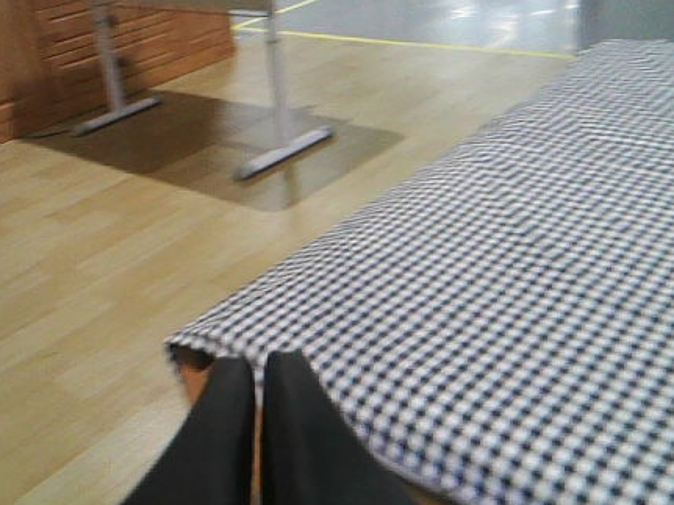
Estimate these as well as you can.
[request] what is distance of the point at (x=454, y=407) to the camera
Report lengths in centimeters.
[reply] About 82.4 centimeters.
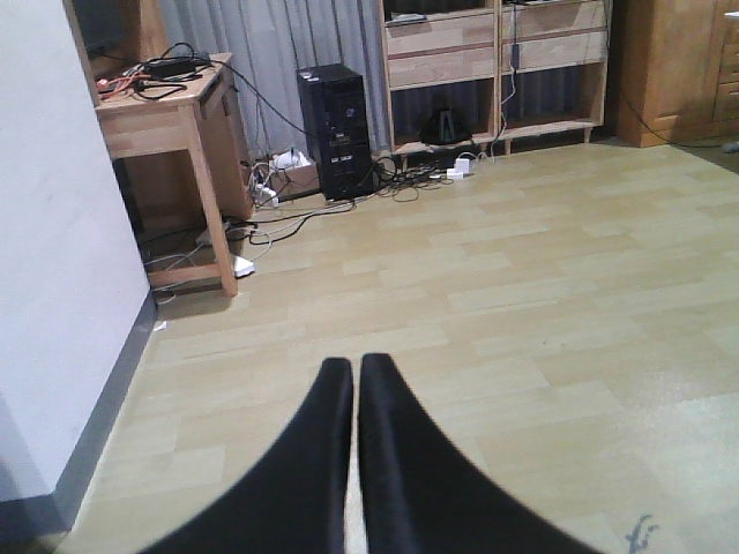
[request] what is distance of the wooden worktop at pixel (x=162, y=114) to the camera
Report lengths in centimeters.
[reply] About 182.2 centimeters.
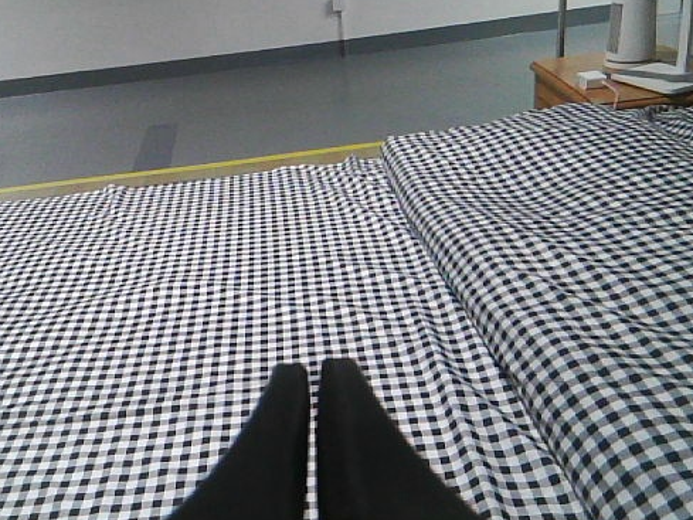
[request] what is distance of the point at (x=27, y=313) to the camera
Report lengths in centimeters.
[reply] About 105.6 centimeters.
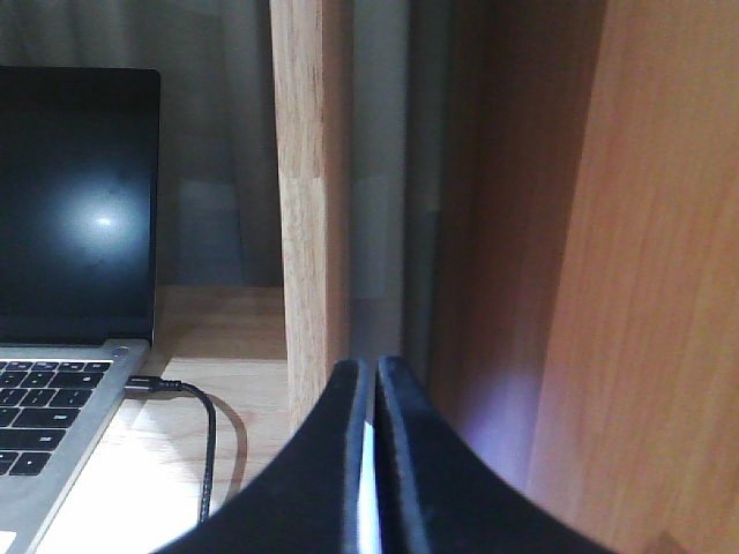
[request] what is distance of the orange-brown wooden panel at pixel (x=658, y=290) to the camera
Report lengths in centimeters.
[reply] About 27.6 centimeters.
